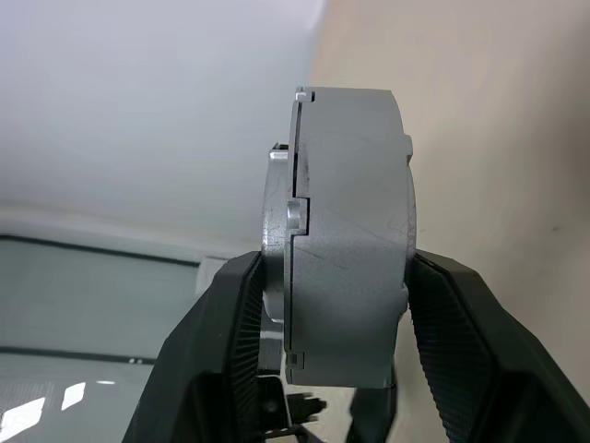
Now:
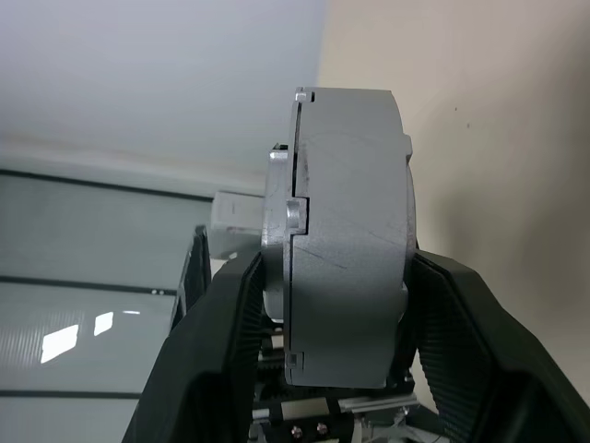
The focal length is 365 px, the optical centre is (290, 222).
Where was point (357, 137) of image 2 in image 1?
moved
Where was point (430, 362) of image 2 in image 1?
on the gripper
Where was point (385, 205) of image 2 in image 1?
moved
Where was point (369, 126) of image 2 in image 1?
moved
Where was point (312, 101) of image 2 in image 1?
on the gripper
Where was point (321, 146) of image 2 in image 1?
moved
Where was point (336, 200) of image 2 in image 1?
moved
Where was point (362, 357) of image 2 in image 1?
on the gripper
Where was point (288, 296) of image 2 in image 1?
on the gripper
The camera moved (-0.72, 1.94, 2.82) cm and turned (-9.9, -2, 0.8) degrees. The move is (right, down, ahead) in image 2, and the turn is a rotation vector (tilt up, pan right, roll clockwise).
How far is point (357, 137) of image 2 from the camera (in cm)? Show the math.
Same point in image 1: it moved, so can't triangulate
Estimated depth ≈ 9.5 cm
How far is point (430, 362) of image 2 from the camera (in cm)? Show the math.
Same point in image 1: it moves with the camera, so can't triangulate
Estimated depth ≈ 8.0 cm
